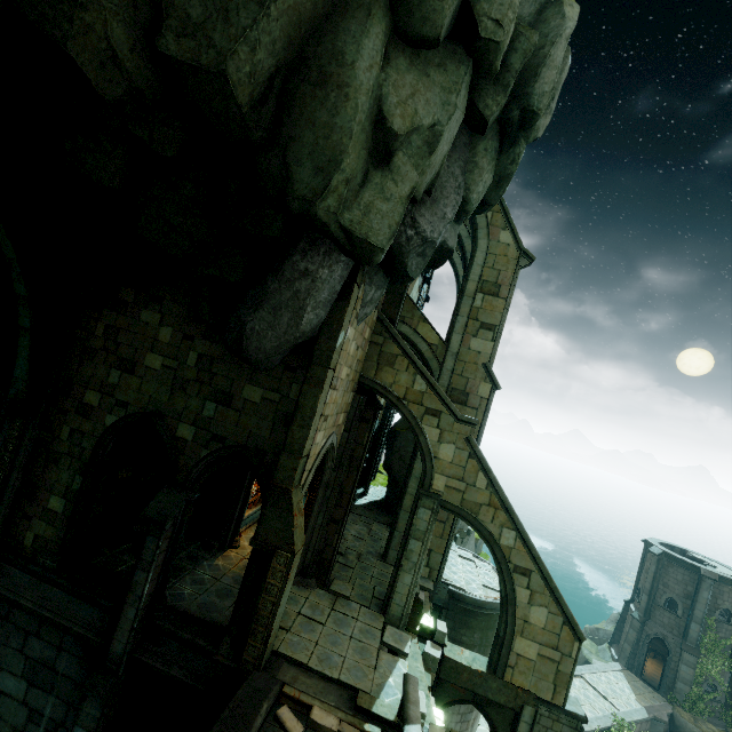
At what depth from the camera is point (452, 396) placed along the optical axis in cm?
1719

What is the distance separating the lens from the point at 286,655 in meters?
9.80

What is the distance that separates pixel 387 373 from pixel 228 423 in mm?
5863

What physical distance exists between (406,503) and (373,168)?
14.0 m

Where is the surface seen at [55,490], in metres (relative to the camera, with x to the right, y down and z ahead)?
(-9.14, 3.65, 10.77)

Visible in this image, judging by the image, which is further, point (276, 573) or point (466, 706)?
point (466, 706)

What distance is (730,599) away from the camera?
88.0 ft

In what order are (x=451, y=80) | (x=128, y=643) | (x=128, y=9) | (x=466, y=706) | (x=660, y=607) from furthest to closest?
(x=660, y=607)
(x=466, y=706)
(x=128, y=643)
(x=451, y=80)
(x=128, y=9)

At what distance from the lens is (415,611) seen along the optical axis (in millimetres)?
13953

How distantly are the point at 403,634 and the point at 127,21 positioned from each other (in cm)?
1697

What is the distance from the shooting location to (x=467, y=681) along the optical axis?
12.1 m

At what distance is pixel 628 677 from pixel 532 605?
26961 millimetres

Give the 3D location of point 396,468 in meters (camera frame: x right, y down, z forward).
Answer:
(1.94, 6.55, 23.41)

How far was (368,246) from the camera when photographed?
877 centimetres

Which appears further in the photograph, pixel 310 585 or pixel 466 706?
pixel 466 706

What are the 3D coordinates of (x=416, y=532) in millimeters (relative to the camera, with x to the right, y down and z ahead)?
(1773, 5797, 12750)

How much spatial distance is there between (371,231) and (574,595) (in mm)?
95113

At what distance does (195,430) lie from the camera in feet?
33.6

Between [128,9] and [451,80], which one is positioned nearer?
[128,9]

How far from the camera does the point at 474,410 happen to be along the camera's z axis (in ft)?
55.7

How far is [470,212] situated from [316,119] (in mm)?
5873

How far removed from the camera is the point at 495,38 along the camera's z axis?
8.57m

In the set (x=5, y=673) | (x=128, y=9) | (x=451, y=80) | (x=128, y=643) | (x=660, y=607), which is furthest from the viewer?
(x=660, y=607)
